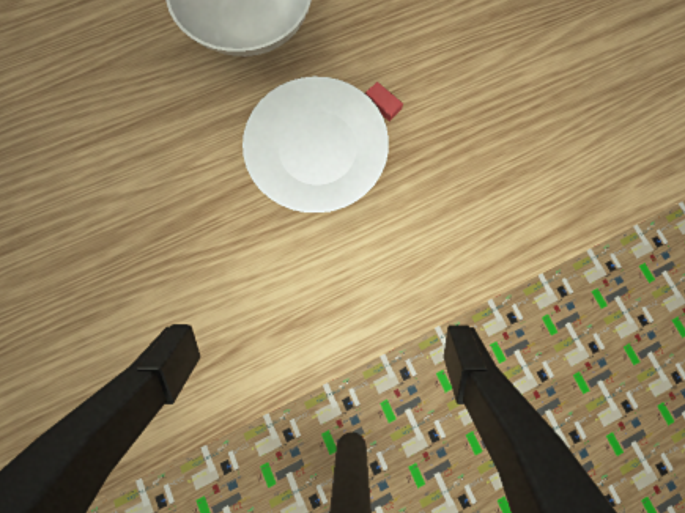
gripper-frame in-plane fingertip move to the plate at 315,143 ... 0.033 m left / 0.036 m up
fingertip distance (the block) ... 0.268 m
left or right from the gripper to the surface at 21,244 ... Left
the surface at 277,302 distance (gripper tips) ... 0.187 m
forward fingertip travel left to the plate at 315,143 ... 0.236 m
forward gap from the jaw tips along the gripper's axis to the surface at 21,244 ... 0.172 m
